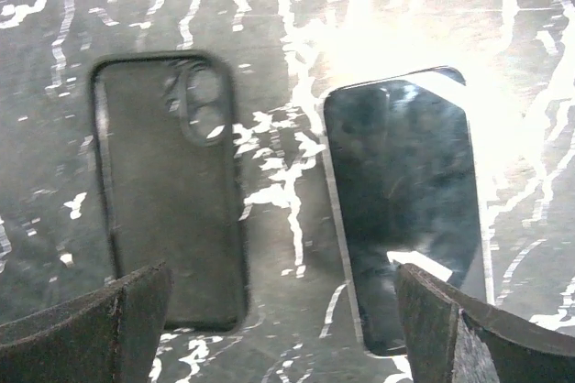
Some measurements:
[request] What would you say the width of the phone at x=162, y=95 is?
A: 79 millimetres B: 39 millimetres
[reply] A
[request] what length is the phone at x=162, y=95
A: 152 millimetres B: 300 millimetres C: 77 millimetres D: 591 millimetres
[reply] A
